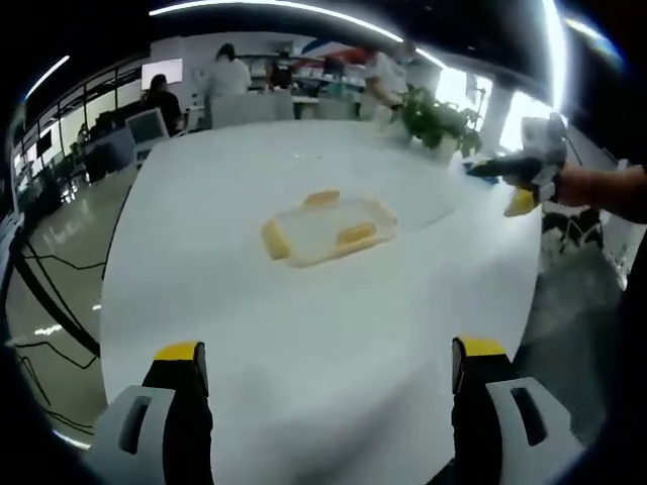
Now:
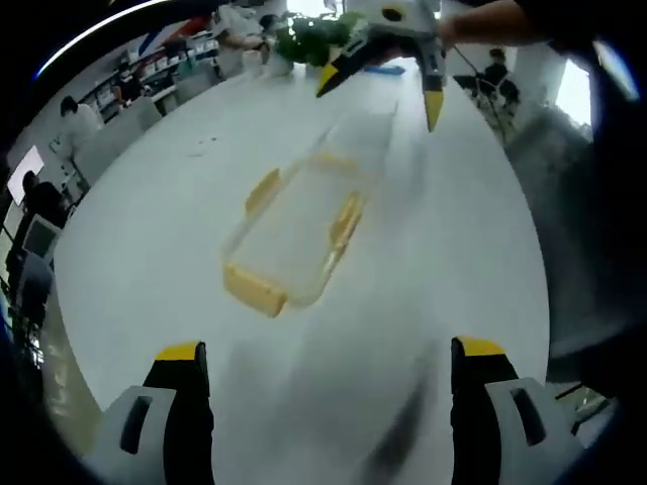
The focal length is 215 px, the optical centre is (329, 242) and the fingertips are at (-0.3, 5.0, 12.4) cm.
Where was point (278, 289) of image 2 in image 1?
[288, 247]
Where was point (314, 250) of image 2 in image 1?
[326, 243]
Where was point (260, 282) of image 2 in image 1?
[282, 237]
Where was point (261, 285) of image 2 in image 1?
[281, 238]
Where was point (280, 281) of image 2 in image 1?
[293, 245]
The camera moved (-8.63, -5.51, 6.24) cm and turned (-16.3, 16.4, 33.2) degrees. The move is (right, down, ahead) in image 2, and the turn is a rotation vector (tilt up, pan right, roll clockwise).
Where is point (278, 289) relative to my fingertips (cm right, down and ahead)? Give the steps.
Same point in image 1: (288, 247)
Lens distortion: small
Without the rotation = (288, 247) rotated by (16.3, -16.4, -33.2) degrees = (213, 229)
Shift in x = 213 - 278 = -65 px
Pixels from centre = 213 - 329 = -116 px
Depth = (focal length * move right - pixels from centre * move ahead) / shift = (215 * (-8.63) - (-116) * 6.24) / (-65) = (-1855.45 - (-723.84)) / (-65) = -1131.61 / (-65) = 17.4 cm
Right of the camera ≈ -4.3 cm
Down from the camera ≈ 4.0 cm
Offset = (right, down, depth) - fingertips = (-4.3, 4.0, 17.4) - (-0.3, 5.0, 12.4) = (-4.0, -1.0, 5.0) cm
Between the fingers? no
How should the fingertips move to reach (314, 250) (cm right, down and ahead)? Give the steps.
Same point in image 1: (326, 243)
Lens distortion: small
Without the rotation = (326, 243) rotated by (16.3, -16.4, -33.2) degrees = (247, 202)
Shift in x = 247 - 314 = -67 px
Pixels from centre = 247 - 329 = -82 px
Depth = (focal length * move right - pixels from centre * move ahead) / shift = (215 * (-8.63) - (-82) * 6.24) / (-67) = (-1855.45 - (-511.68)) / (-67) = -1343.77 / (-67) = 20.1 cm
Right of the camera = (x - centre x) * depth / focal length = (314 - 329) * 20.1 / 215 = -1.4 cm
Down from the camera = (y - centre y) * depth / focal length = (250 - 242) * 20.1 / 215 = 0.7 cm
Offset = (right, down, depth) - fingertips = (-1.4, 0.7, 20.1) - (-0.3, 5.0, 12.4) = (-1.1, -4.3, 7.7) cm
Between the fingers? no
